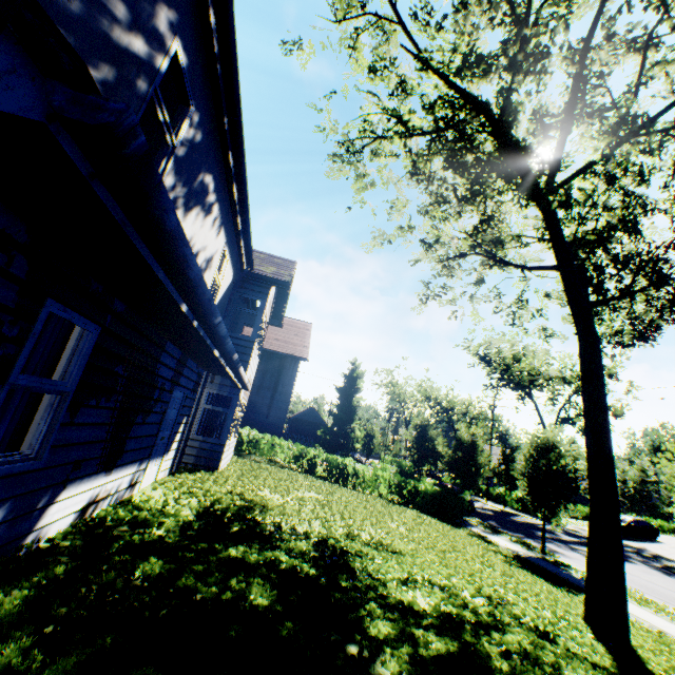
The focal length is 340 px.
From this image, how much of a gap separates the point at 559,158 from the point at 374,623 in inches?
494

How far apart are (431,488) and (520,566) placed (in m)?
8.00

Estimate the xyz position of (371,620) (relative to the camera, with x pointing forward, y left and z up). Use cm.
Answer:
(427, -43, -359)

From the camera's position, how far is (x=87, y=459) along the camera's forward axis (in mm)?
4559

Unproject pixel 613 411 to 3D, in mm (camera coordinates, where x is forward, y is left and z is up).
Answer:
(36188, -29572, -7973)

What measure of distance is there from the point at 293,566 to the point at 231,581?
4.48 feet

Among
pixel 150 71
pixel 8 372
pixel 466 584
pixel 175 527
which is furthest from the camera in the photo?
pixel 466 584

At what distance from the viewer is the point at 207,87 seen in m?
5.28

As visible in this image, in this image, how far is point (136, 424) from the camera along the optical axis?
19.6 feet

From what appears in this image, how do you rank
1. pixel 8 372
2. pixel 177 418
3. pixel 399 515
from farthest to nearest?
pixel 399 515
pixel 177 418
pixel 8 372

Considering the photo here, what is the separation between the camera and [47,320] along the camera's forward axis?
11.7 feet

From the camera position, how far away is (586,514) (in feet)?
136

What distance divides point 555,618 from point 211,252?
11.3 m

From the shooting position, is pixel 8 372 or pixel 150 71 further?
pixel 150 71

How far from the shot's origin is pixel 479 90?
1177 centimetres

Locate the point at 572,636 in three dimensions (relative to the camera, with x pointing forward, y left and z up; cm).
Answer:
(635, -441, -562)

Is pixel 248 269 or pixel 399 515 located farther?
pixel 399 515

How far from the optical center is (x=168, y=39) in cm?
391

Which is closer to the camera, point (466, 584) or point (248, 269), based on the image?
point (466, 584)

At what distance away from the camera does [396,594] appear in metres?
5.36

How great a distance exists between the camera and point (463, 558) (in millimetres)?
10375

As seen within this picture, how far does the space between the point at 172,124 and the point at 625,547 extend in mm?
37279

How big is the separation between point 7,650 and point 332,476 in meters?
18.5
